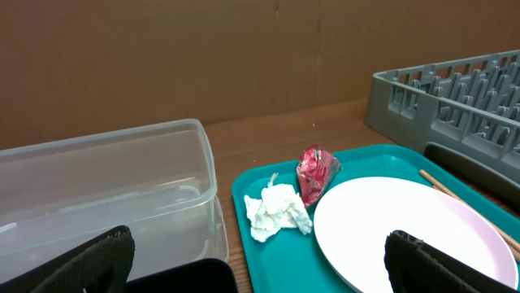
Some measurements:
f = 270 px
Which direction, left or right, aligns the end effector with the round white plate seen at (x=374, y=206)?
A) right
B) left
A) right

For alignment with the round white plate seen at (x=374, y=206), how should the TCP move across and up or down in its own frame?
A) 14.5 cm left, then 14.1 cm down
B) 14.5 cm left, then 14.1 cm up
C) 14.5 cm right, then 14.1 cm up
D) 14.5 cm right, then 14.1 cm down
D) 14.5 cm right, then 14.1 cm down

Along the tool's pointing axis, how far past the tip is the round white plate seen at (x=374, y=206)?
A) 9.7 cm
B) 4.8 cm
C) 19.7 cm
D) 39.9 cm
C) 19.7 cm

